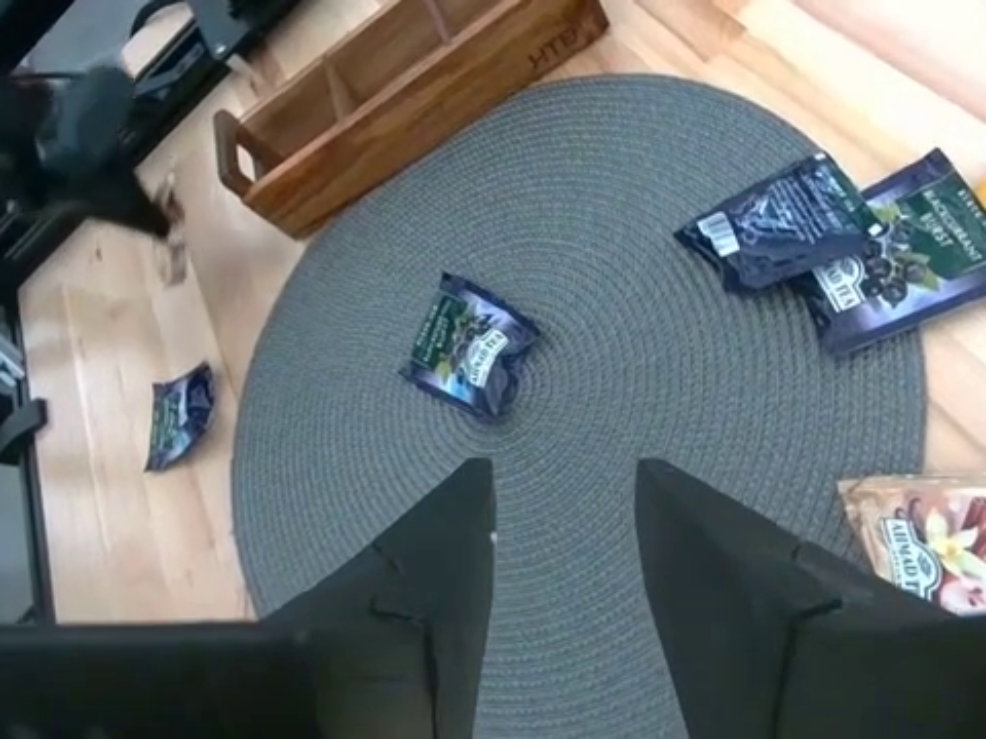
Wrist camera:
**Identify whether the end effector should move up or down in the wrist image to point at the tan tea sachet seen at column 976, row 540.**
down

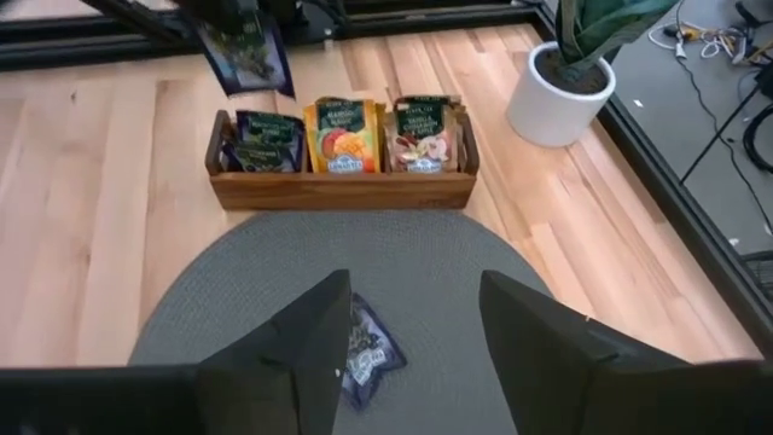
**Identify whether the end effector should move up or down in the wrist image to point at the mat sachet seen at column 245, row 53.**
up

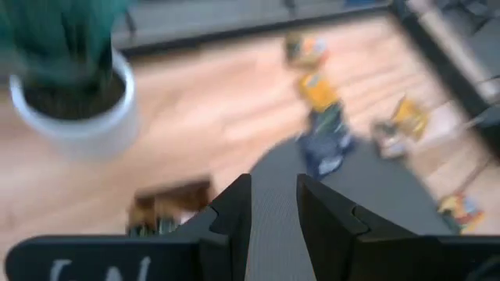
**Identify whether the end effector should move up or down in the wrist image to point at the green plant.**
up

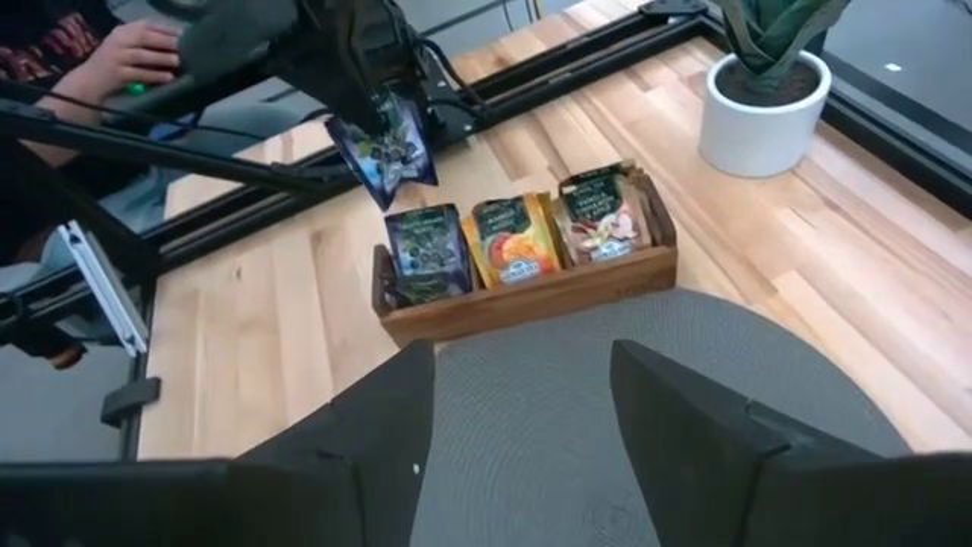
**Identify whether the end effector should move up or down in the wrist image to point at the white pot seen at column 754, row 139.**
up

